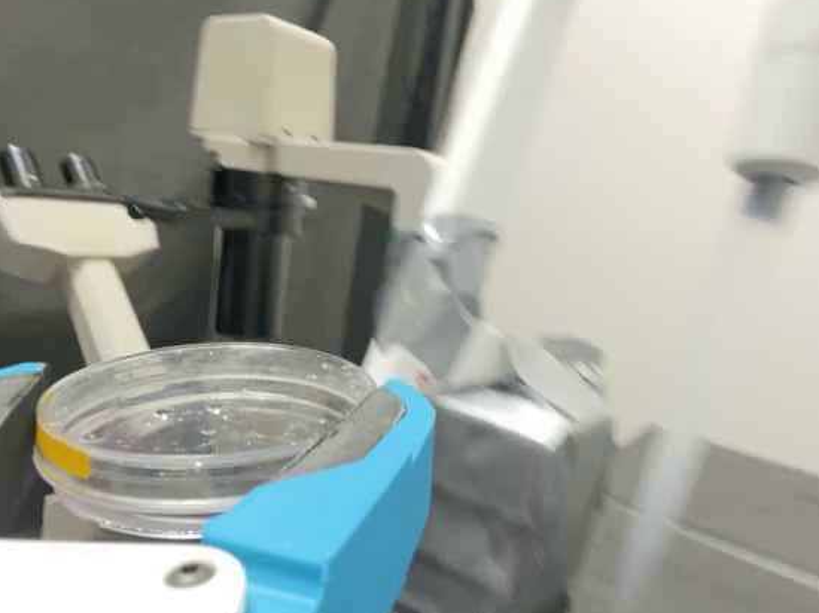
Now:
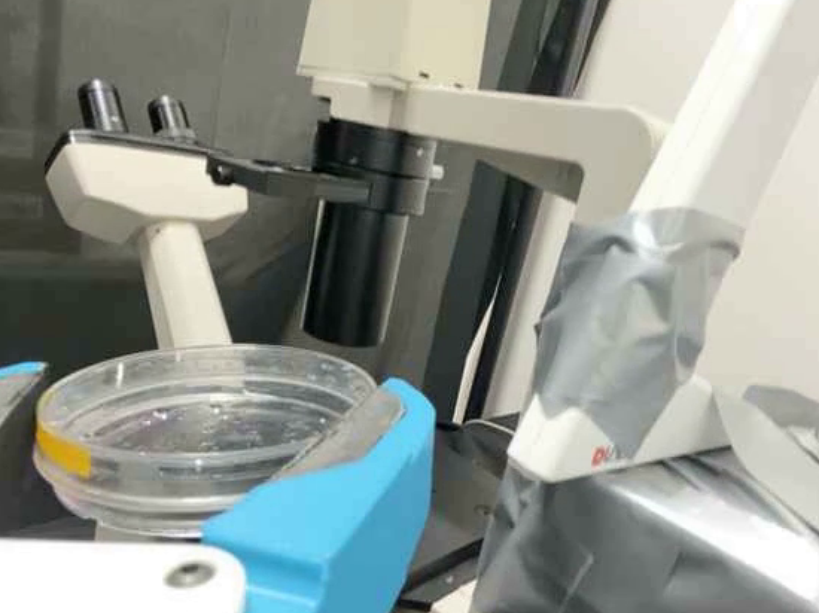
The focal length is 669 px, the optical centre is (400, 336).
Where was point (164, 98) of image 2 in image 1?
[74, 157]
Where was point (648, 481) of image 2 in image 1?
[457, 395]
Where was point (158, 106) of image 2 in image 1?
[69, 164]
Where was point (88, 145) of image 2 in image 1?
[12, 199]
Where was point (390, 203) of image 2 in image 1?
[274, 227]
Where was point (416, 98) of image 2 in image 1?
[282, 150]
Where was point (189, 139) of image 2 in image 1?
[100, 189]
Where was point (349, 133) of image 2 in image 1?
[235, 177]
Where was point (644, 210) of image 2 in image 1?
[428, 215]
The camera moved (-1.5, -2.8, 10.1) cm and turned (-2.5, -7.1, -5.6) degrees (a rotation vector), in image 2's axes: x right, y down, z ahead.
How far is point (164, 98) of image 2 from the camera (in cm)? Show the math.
Match in image 1: (74, 157)
Lens distortion: small
With the camera's turn undone = (74, 157) rotated by (2.5, 7.1, 5.6) degrees = (187, 109)
Parallax in x = 187 − 164 = 23 px
Pixels from centre = 187 − 400 = -213 px
Depth = (focal length × move right − pixels from centre × move ahead) ÷ parallax = (669 × (-1.5) − (-213) × 10.1) ÷ 23 = (-1003.5 − (-2151.3)) ÷ 23 = 1147.8 ÷ 23 = 49.9 cm
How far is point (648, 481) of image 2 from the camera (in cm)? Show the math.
Match in image 1: (457, 395)
Lens distortion: small
With the camera's turn undone = (457, 395) rotated by (2.5, 7.1, 5.6) degrees = (537, 376)
Parallax in x = 537 − 648 = -111 px
Pixels from centre = 537 − 400 = 137 px
Depth = (focal length × move right − pixels from centre × move ahead) ÷ parallax = (669 × (-1.5) − 137 × 10.1) ÷ (-111) = (-1003.5 − 1383.7) ÷ (-111) = -2387.2 ÷ (-111) = 21.5 cm
